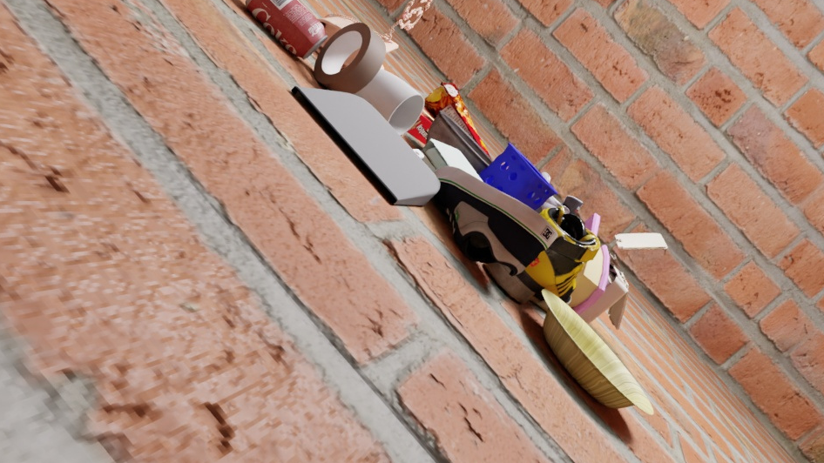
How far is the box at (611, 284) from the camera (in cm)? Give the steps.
Edges: (643, 232), (589, 322)
Real size across the line of sight ≈ 16.7 cm
Apparent size = √((643 - 589)² + (322 - 232)²) = 105 px
Focal length ≈ 800 px
Depth = focal length × real size / apparent size = 800 × 16.7 / 105 = 127.2 cm
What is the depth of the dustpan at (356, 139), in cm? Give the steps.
Edges: (317, 88), (425, 204)
Real size across the line of sight ≈ 18.7 cm
Apparent size = √((425 - 317)² + (204 - 88)²) = 158 px
Depth = focal length × real size / apparent size = 800 × 18.7 / 158 = 94.7 cm
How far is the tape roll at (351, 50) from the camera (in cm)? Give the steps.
Edges: (370, 28), (324, 88)
Real size across the line of sight ≈ 9.5 cm
Apparent size = √((370 - 324)² + (88 - 28)²) = 76 px
Depth = focal length × real size / apparent size = 800 × 9.5 / 76 = 100.0 cm
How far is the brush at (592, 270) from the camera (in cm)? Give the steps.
Edges: (599, 214), (580, 314)
Real size across the line of sight ≈ 15.8 cm
Apparent size = √((599 - 580)² + (314 - 214)²) = 102 px
Depth = focal length × real size / apparent size = 800 × 15.8 / 102 = 123.9 cm
